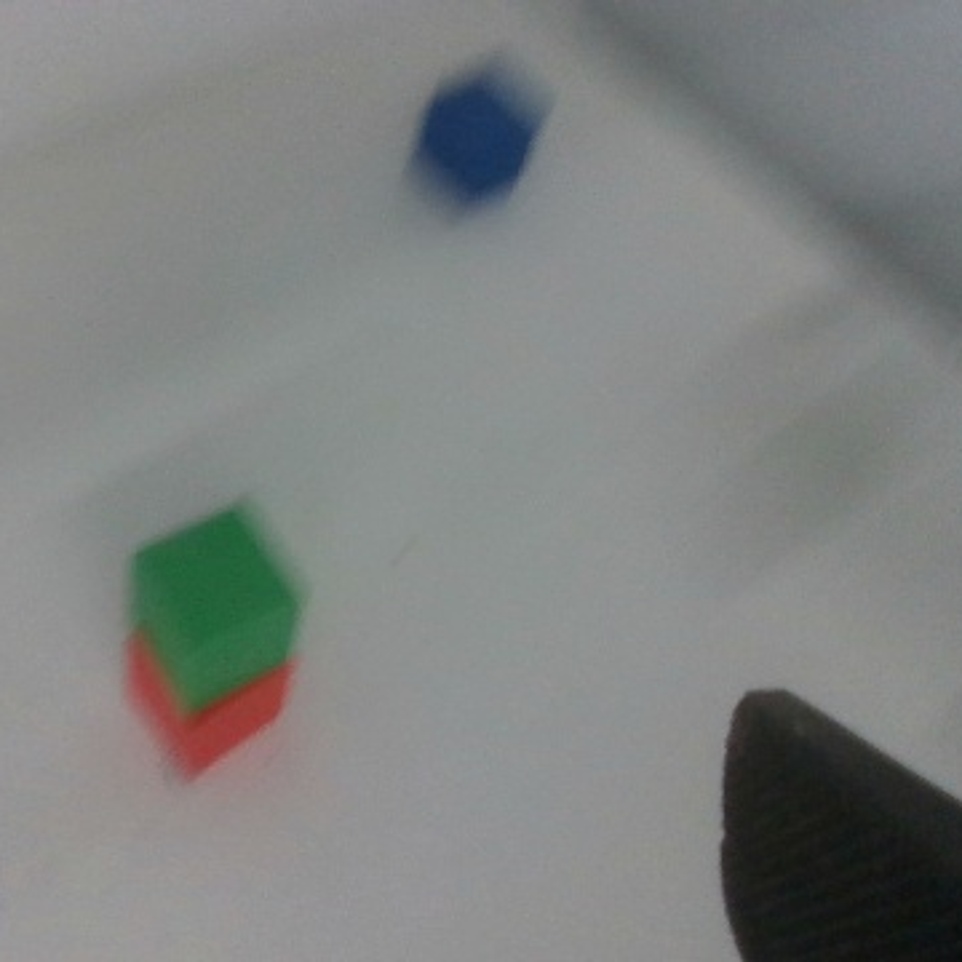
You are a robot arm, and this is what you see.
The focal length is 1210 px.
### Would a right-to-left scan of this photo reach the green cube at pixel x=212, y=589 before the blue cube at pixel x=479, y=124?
no

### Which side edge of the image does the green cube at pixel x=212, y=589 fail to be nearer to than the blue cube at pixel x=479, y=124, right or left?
right

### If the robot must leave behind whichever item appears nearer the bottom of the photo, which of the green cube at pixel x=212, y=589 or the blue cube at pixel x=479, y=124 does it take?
the blue cube

